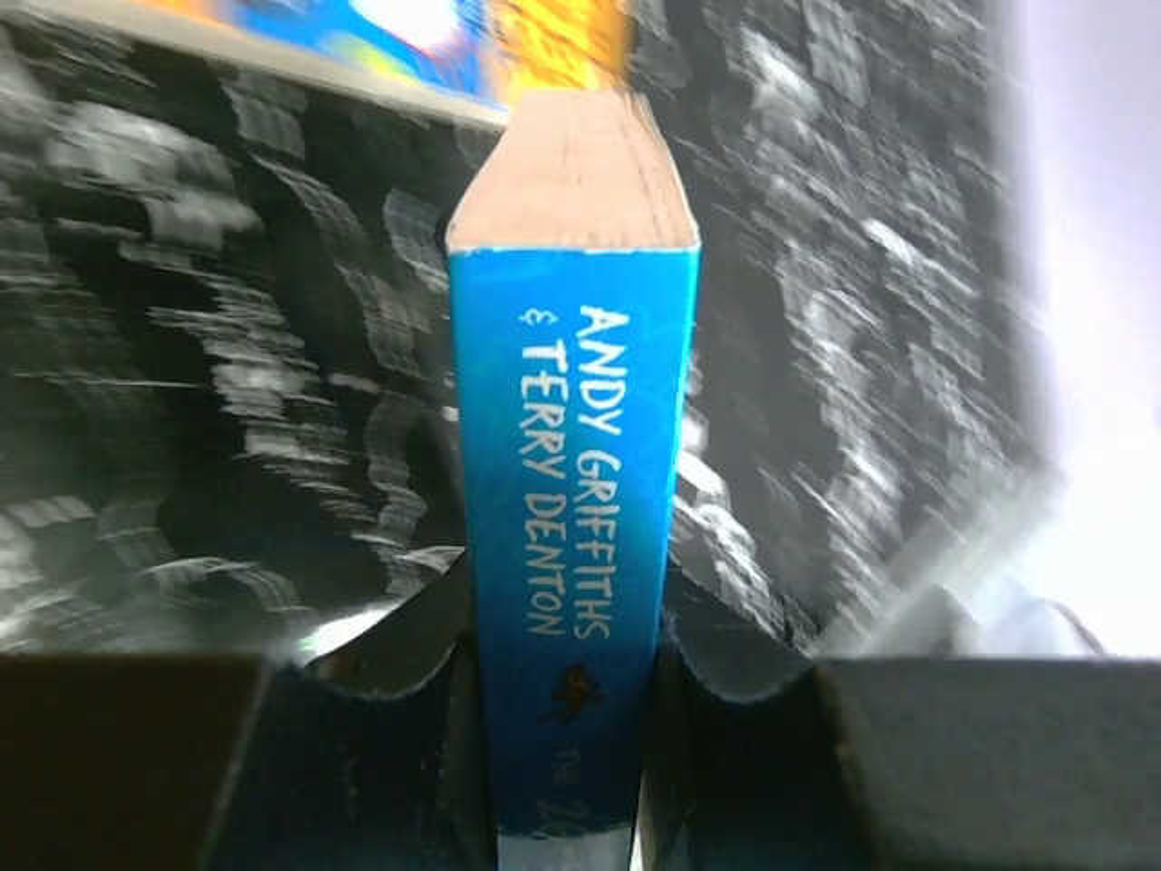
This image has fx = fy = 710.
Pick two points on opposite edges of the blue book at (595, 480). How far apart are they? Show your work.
Actual span ≈ 1.8 cm
Opposite edges: (465, 480), (673, 480)
Apparent span = 673 − 465 = 208 px
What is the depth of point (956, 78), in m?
0.472
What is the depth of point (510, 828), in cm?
9.1
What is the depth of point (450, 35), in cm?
27.3
